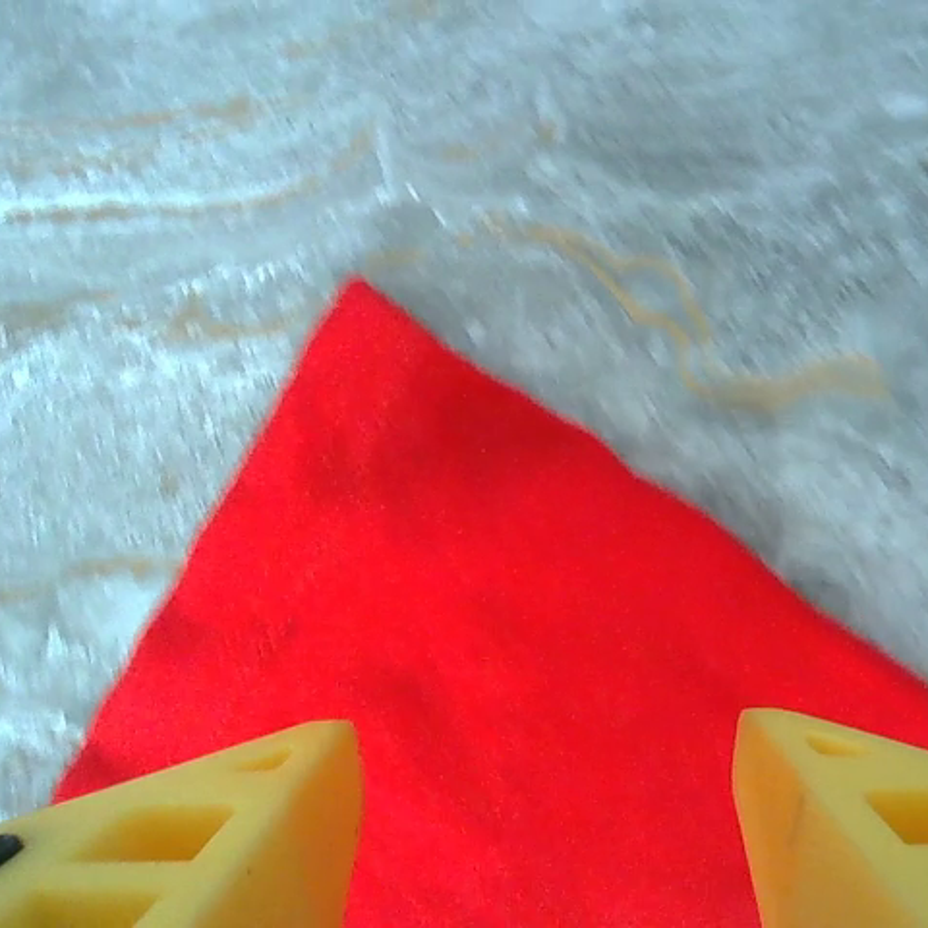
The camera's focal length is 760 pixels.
gap fingertips the red cloth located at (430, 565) (inches): 2.0
